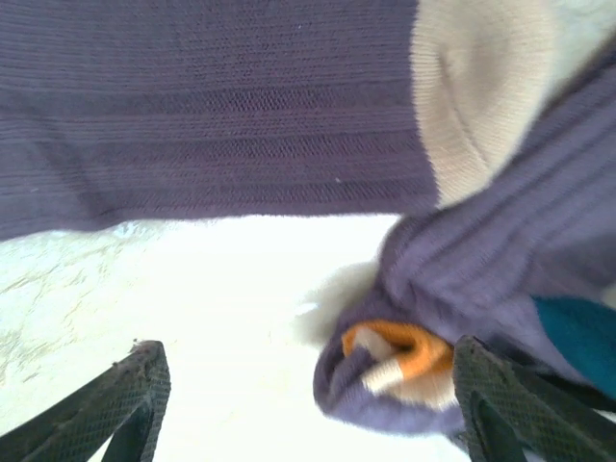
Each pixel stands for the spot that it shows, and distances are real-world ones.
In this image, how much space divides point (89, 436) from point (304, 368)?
10.0 centimetres

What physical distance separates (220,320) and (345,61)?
0.100m

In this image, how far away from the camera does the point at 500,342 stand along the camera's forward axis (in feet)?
0.431

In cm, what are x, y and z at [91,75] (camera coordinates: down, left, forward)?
(-3.8, 5.3, 9.3)

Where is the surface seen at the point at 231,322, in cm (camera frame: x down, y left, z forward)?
(3.6, 2.8, 14.3)

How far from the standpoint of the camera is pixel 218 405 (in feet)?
0.533

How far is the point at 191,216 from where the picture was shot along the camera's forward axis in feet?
0.356

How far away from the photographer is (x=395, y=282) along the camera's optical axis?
131 millimetres

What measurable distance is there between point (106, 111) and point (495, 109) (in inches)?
3.80

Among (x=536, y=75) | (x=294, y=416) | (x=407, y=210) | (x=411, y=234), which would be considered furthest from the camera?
(x=294, y=416)

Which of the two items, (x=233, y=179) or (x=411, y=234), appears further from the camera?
(x=411, y=234)

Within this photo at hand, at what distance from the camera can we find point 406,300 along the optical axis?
0.131 meters

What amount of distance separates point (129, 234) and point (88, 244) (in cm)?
1.5

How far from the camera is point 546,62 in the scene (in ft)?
0.273

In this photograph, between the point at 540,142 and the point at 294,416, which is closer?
the point at 540,142

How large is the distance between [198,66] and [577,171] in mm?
116

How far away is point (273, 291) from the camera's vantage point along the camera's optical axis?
13.8 centimetres

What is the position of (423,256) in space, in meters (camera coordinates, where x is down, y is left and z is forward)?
(0.009, -0.040, 0.127)

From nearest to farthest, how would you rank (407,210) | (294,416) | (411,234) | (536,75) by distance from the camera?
1. (536,75)
2. (407,210)
3. (411,234)
4. (294,416)

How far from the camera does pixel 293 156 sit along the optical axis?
102 millimetres

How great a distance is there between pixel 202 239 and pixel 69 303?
0.056 metres

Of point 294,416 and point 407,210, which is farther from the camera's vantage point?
point 294,416

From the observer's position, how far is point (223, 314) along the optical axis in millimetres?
141
